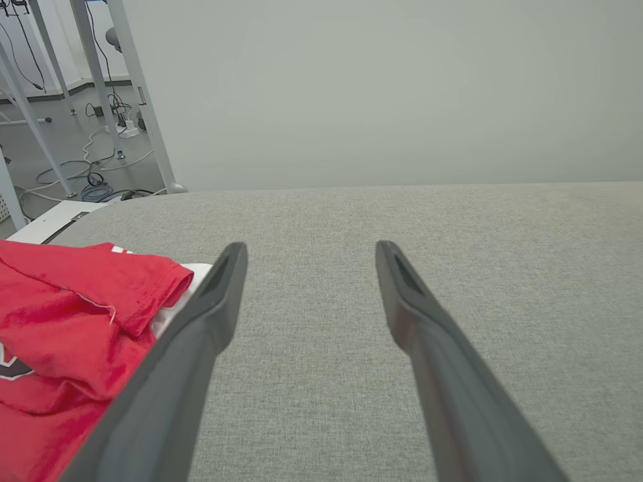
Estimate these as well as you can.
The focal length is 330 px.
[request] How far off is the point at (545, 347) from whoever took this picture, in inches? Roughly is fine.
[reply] 10 inches
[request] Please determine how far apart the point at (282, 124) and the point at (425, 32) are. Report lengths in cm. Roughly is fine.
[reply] 29 centimeters
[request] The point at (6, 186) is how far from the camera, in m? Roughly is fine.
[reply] 0.84 meters
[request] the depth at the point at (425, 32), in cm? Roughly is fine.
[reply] 53 centimeters
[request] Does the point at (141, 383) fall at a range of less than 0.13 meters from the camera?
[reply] yes
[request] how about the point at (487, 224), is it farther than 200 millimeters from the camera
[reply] yes
